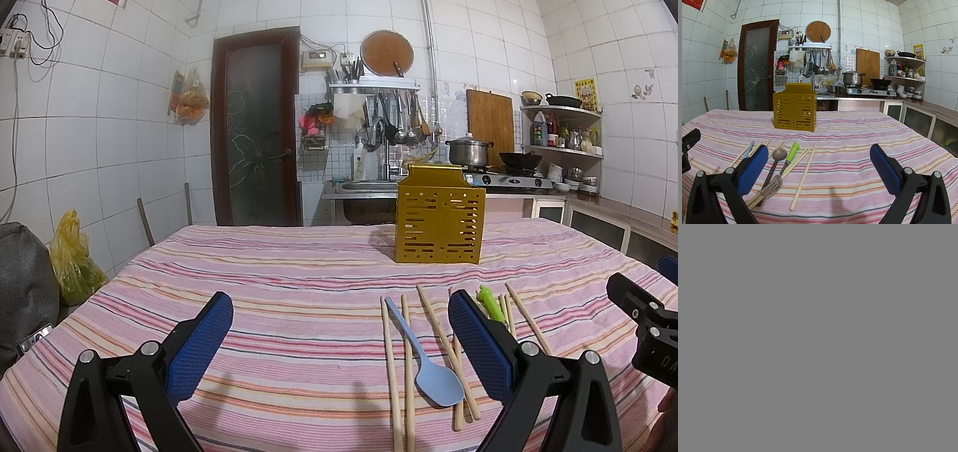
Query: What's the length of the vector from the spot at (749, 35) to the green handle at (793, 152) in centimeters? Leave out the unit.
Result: 202.6
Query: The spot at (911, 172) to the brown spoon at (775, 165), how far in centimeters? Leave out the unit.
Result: 25.0
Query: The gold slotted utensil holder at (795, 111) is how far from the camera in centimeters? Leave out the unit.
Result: 42.2
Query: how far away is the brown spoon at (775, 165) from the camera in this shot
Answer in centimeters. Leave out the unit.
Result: 23.7
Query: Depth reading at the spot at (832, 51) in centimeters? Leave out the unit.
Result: 163.6
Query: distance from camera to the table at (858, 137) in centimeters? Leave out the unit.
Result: 37.4
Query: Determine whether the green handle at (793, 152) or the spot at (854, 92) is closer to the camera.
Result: green handle at (793, 152)
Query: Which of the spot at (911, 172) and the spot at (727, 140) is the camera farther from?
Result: spot at (727, 140)
